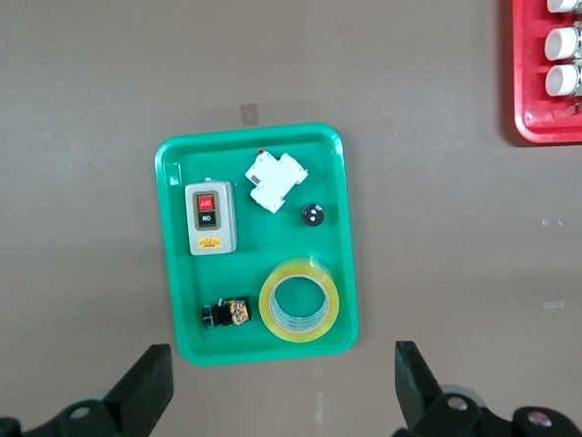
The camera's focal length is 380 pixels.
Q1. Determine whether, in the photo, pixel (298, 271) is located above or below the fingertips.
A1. Above

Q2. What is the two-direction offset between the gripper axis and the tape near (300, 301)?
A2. Left 3 mm and down 114 mm

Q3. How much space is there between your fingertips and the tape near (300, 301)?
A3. 407 mm

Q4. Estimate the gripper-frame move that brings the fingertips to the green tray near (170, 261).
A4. Left 184 mm, down 46 mm and forward 358 mm

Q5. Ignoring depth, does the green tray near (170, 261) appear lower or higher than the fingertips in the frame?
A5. Higher

